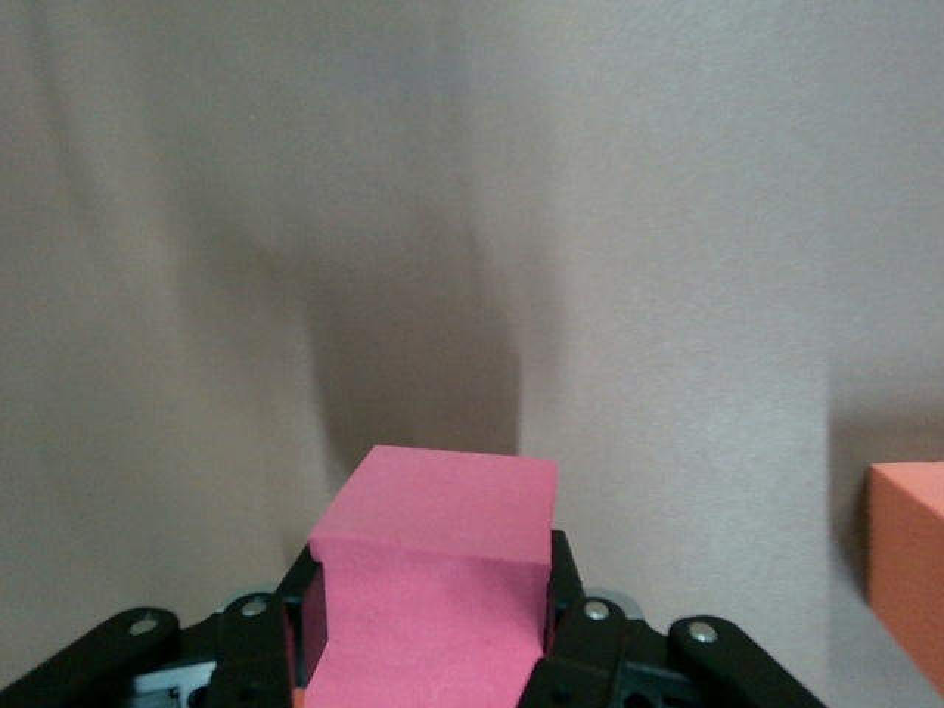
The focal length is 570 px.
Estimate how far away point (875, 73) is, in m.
0.181
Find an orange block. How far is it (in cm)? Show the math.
Position in the image: (906, 490)
Edges: (906, 463), (906, 652)
Size in the image = 652 - 463 = 189 px
Real size ≈ 6.1 cm
Depth = focal length * real size / size in the image = 570 * 6.1 / 189 = 18.4 cm
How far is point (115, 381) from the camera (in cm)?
24.8
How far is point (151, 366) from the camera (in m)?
0.244
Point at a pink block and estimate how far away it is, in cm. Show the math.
Position in the image: (431, 545)
Edges: (325, 576), (546, 582)
Size in the image = sqrt((546 - 325)^2 + (582 - 576)^2) = 221 px
Real size ≈ 5.2 cm
Depth = focal length * real size / size in the image = 570 * 5.2 / 221 = 13.4 cm
